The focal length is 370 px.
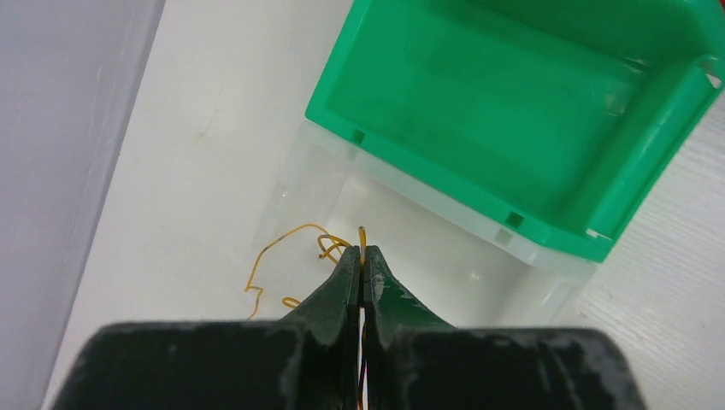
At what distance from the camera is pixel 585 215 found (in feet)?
0.66

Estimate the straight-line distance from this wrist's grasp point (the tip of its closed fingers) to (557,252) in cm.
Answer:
10.5

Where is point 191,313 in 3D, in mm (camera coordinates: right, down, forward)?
(-171, 103, 355)

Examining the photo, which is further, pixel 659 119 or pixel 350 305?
pixel 659 119

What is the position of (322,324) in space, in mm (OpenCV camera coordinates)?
(-9, 24, 74)

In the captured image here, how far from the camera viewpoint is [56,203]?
36.8 cm

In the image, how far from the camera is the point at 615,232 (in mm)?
197

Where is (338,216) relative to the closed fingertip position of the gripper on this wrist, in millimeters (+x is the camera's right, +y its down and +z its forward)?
(-21, -10, 141)

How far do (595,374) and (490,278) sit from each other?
237 millimetres

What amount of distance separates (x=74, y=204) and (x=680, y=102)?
1.659 feet

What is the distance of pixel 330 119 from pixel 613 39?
0.16m

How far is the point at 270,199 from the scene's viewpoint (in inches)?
12.27

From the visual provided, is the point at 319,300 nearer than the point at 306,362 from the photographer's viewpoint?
No

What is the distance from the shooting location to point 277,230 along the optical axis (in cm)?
31.3

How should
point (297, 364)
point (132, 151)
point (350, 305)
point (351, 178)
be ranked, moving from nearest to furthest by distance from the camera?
point (297, 364), point (350, 305), point (351, 178), point (132, 151)

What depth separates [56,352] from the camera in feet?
1.43

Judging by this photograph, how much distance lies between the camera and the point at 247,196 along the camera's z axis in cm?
31.9

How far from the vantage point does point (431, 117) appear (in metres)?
0.26

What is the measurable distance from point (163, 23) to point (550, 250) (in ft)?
1.21

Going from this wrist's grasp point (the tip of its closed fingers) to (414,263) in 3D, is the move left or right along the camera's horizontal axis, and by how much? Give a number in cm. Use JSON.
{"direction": "right", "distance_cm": 3.6}

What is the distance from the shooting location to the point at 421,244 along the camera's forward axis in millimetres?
270

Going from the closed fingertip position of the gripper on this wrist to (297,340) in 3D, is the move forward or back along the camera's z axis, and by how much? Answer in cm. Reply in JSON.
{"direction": "back", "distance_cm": 11.7}

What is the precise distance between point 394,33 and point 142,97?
26.3 cm

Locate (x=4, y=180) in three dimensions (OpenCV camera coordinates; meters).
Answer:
(-0.317, -0.022, 0.320)

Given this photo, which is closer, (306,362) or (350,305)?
(306,362)

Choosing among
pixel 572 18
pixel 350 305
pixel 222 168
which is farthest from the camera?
pixel 222 168

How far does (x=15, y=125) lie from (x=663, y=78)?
467 mm
